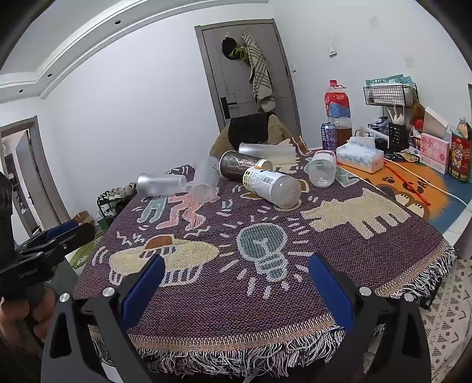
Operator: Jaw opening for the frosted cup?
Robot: 2.6 in
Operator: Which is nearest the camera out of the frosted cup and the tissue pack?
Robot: the tissue pack
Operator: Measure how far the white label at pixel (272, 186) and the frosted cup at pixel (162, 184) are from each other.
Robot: 14.3 in
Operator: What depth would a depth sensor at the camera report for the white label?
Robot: 13.1 in
